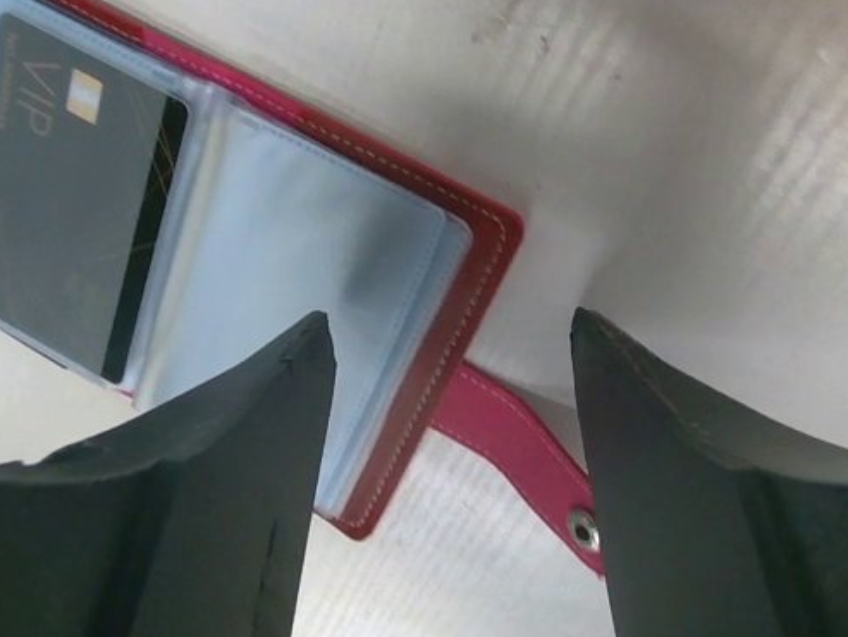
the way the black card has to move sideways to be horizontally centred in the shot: right.
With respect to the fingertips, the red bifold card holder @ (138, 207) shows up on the left side of the frame.
